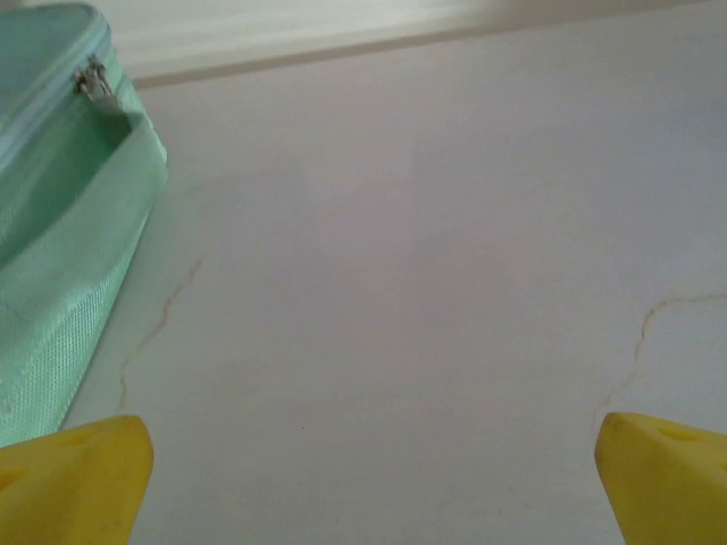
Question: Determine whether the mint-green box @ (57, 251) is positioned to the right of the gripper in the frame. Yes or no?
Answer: No

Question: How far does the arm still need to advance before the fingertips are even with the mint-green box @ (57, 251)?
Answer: ~8.9 centimetres

